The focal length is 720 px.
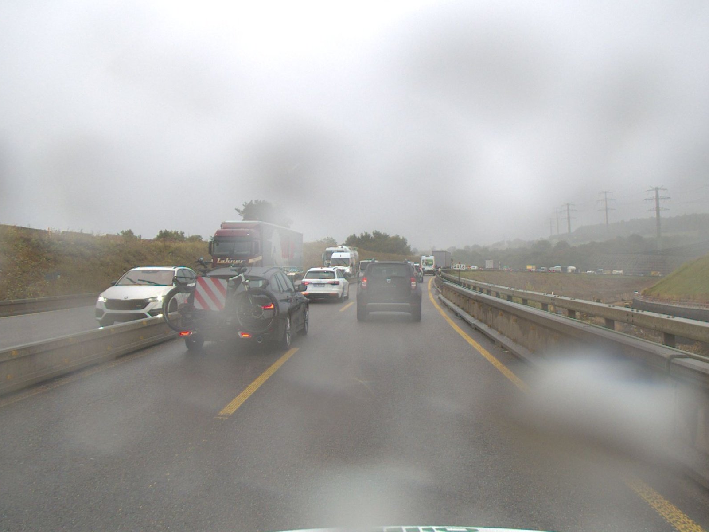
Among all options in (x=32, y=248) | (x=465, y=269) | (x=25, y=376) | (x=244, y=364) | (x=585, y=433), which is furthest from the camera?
(x=32, y=248)

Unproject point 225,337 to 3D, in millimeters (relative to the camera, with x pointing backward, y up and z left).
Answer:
(-10974, -1028, 1963)

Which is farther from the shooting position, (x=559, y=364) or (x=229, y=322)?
(x=229, y=322)

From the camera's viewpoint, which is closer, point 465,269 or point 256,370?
point 256,370

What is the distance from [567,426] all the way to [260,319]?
18.4 feet

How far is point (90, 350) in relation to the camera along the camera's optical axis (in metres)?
11.2

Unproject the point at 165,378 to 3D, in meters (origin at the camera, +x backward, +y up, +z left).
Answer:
(-10.82, -1.60, 2.83)

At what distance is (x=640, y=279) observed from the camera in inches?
298

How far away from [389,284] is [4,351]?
466 inches

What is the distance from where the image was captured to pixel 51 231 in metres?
45.2

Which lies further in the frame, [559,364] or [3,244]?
[3,244]

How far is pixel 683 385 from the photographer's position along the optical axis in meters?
5.35

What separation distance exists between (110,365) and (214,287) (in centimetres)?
186

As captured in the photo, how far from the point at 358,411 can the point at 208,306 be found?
429 centimetres

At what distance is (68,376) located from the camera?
992cm

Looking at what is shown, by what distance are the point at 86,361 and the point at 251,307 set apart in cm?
246

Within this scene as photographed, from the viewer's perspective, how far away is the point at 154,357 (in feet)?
35.5

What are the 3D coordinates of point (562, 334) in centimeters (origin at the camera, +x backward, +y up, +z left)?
(-908, -84, -267)

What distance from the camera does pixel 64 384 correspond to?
9412mm

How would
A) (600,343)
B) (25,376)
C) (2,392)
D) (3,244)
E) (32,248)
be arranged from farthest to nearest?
(32,248) > (3,244) > (25,376) > (2,392) > (600,343)

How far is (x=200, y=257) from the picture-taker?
7429 centimetres

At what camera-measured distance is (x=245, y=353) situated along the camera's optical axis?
11.0 m

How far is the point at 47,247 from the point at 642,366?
40.5 metres
